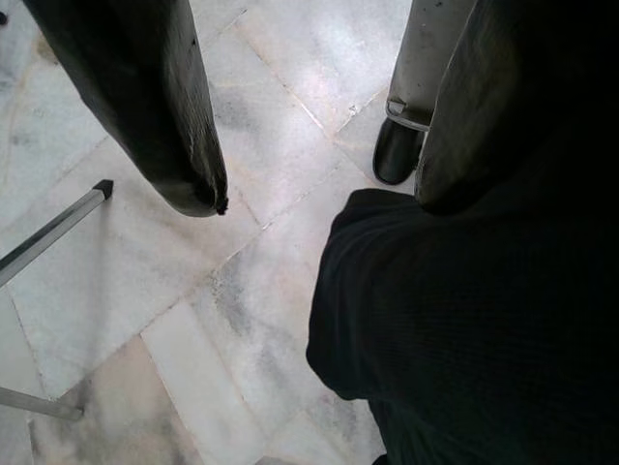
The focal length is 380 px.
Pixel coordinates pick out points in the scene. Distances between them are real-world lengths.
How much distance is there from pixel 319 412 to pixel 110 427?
1.308ft

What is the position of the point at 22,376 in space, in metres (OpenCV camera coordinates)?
(-0.547, 0.273, 0.739)

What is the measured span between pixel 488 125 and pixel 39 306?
2.848 ft

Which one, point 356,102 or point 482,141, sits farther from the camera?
point 356,102

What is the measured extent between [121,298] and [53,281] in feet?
0.463

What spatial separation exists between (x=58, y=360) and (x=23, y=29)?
64.0 centimetres

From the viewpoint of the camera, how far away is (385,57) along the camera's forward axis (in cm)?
63.8

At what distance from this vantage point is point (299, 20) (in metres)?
0.662

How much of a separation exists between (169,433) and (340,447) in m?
0.312

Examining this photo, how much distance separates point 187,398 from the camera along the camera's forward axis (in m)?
0.692

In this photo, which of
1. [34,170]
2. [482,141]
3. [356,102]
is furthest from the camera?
[34,170]

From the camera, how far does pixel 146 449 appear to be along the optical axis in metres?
0.708

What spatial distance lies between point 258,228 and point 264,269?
72 mm

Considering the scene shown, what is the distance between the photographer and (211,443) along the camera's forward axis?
0.685 metres

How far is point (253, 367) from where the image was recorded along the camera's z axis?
67.2 cm

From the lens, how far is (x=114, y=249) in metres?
0.704

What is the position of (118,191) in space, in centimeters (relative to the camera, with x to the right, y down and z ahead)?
(-34.5, -8.0, 70.6)

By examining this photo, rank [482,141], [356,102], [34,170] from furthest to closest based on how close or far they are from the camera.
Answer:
[34,170]
[356,102]
[482,141]

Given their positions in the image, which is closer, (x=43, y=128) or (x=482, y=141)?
(x=482, y=141)

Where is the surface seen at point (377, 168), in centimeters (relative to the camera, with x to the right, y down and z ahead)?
(11.3, -10.8, 62.2)

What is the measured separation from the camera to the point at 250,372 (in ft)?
2.208

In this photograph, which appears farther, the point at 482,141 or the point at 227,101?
the point at 227,101

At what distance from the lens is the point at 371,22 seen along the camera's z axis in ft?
2.108
